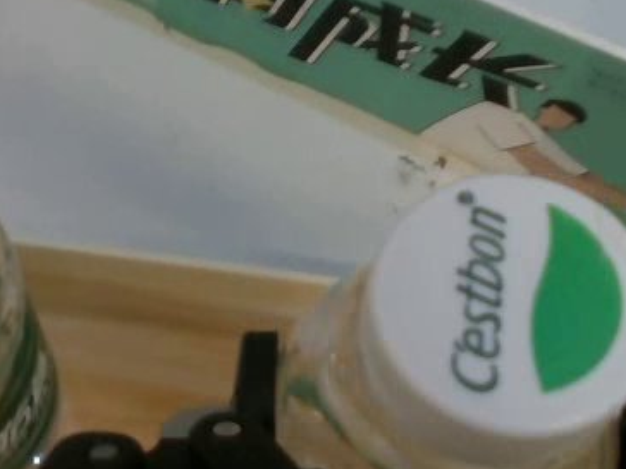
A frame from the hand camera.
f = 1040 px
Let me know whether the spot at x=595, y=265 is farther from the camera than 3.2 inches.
Yep.

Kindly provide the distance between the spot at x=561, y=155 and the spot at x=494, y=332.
9.0 inches.

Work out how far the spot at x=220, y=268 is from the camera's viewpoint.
12.9 inches.

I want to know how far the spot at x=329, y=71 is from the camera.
14.3 inches.

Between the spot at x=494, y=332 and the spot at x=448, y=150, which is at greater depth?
The spot at x=448, y=150.

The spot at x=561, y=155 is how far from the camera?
13.6 inches.

